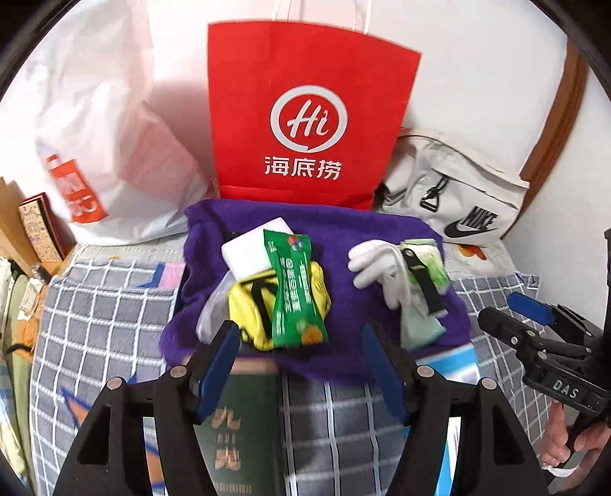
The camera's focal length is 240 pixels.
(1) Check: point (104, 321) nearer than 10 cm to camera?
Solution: No
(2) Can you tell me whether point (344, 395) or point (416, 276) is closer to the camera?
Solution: Point (344, 395)
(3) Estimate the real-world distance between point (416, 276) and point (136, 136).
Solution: 33.8 cm
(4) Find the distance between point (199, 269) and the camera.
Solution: 23.9 cm
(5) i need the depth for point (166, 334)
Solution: 18.6 cm
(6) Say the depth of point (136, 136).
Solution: 16.3 cm
